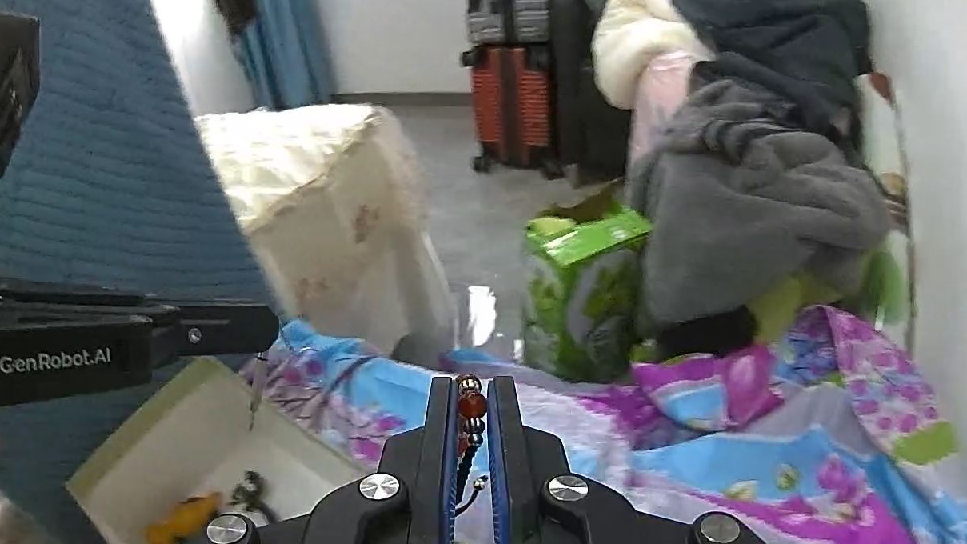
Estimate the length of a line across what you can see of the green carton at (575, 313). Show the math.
Physical size ≈ 31.0 cm
Opposite edges: (566, 379), (593, 196)
Apparent size = √((593 - 566)² + (379 - 196)²) = 185 px
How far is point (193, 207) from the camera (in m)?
0.389
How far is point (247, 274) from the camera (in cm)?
45.2
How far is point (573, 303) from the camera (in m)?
0.725
